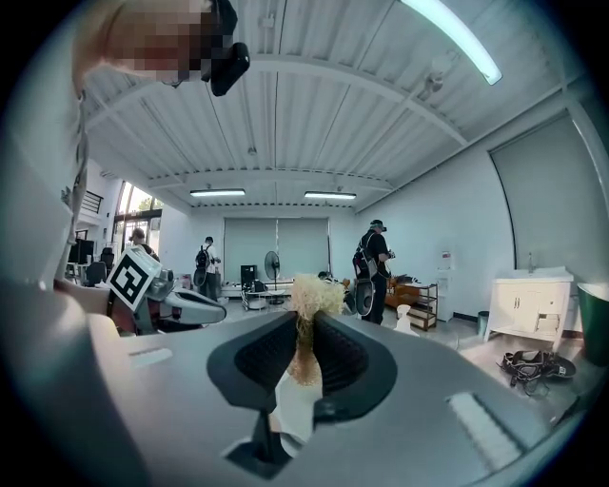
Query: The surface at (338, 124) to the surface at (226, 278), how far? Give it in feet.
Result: Around 14.6 feet
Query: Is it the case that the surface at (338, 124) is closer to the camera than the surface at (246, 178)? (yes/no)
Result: Yes
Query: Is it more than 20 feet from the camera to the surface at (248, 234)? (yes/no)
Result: No
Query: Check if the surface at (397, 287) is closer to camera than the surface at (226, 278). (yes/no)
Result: Yes
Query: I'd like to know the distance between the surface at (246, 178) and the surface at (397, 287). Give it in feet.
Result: Around 10.8 feet
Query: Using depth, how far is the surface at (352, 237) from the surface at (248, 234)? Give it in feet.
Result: Around 10.6 feet
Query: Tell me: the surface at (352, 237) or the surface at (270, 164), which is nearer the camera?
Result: The surface at (270, 164)
